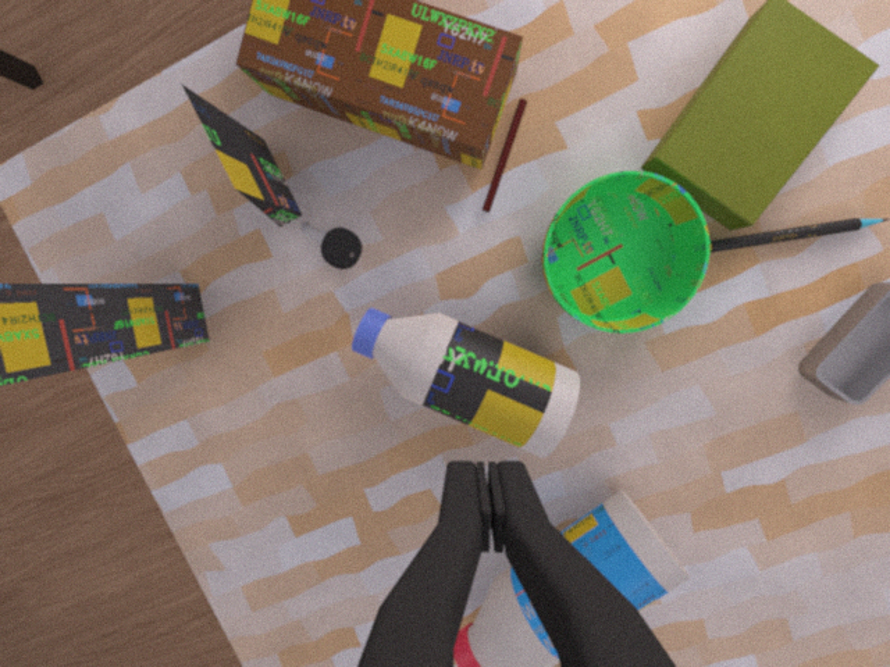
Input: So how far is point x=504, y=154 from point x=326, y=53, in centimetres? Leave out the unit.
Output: 11.8
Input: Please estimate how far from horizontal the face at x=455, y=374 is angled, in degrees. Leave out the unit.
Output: 7
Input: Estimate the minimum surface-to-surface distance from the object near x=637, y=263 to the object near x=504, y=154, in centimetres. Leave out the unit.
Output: 4.0
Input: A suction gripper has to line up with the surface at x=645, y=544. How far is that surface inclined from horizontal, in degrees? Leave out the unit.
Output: 32
